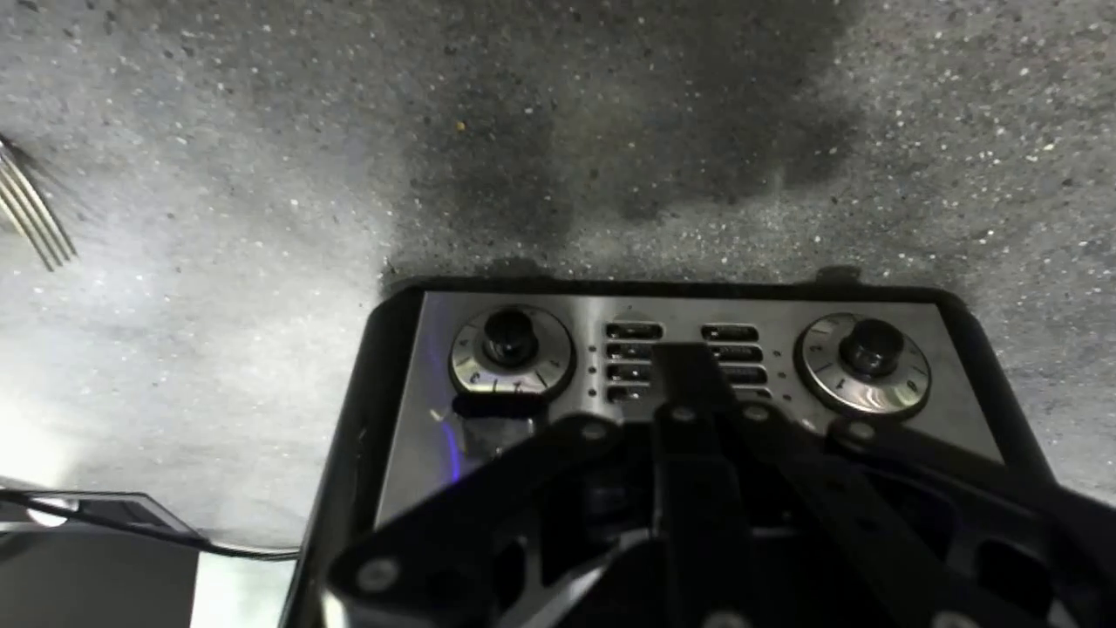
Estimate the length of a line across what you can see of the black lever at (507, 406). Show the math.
Physical span ≈ 3.5 cm
Endpoints: (452, 405), (547, 407)
Span in pixels = √((547 − 452)² + (407 − 405)²) = 95 px
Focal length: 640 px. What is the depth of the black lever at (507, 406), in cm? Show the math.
Distance from the camera = focal length × physical span / span in pixels = 640 × 3.5 / 95 = 23.6 cm
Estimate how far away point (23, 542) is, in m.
0.597
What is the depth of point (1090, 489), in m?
0.464
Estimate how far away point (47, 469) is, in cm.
47.7
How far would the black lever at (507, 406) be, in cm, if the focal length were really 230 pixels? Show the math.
Distance from the camera = focal length × physical span / span in pixels = 230 × 3.5 / 95 = 8.5 cm
